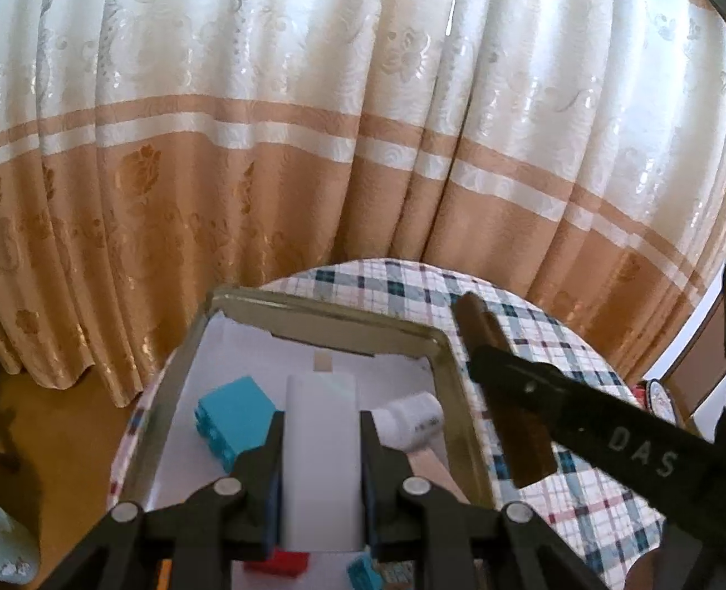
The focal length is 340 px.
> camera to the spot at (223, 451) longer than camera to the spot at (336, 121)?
No
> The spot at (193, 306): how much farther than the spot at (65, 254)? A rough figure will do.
188 mm
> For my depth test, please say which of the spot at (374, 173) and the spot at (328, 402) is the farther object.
The spot at (374, 173)
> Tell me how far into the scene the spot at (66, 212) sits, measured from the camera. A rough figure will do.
408 mm
